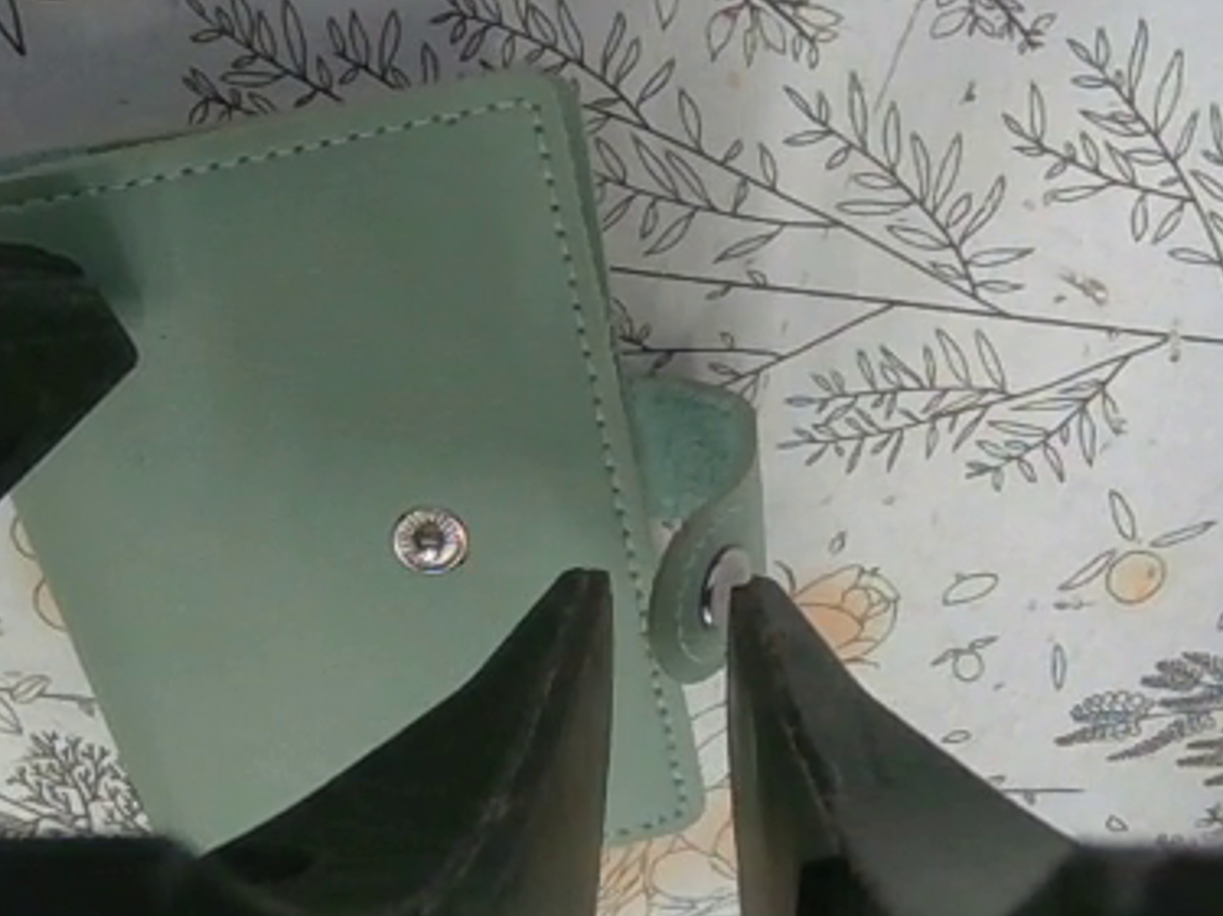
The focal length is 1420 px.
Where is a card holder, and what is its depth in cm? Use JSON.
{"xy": [379, 448], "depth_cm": 16.6}
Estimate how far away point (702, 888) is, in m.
0.229
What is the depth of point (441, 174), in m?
0.152
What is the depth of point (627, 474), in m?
0.170
